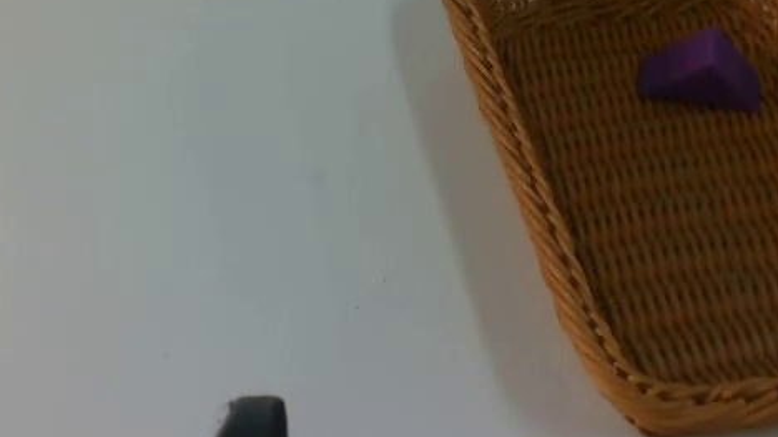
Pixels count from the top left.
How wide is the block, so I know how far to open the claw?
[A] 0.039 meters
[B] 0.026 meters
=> [A] 0.039 meters
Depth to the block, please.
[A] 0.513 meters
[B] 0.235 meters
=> [A] 0.513 meters
